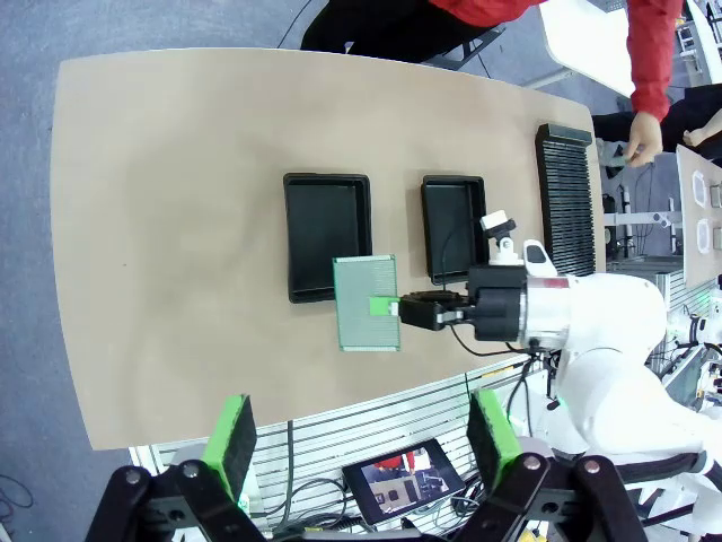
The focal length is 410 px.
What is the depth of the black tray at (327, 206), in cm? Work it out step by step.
True size ≈ 19.1 cm
Edges: (326, 173), (331, 299)
Apparent size = √((331 − 326)² + (299 − 173)²) = 126 px
Depth = focal length × true size / apparent size = 410 × 19.1 / 126 = 62.2 cm
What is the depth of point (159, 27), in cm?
119.8
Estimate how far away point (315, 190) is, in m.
0.620
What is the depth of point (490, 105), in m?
0.764
